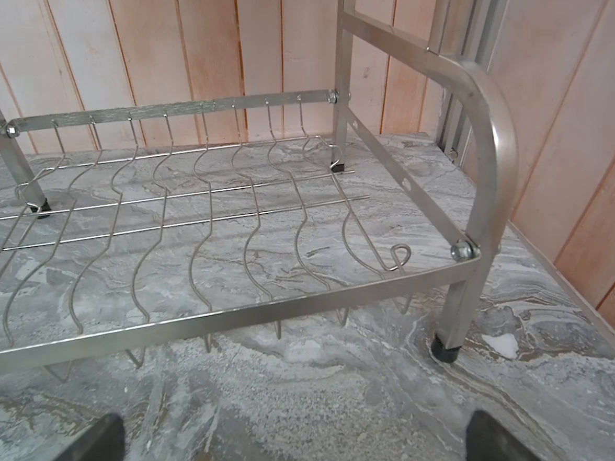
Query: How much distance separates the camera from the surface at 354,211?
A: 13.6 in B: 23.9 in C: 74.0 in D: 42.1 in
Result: A
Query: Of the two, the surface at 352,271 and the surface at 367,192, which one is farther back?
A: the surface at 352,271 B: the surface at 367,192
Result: B
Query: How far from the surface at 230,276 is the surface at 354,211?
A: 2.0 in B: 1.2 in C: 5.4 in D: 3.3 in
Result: C
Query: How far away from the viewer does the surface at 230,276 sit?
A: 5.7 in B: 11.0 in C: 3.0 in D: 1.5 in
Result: B
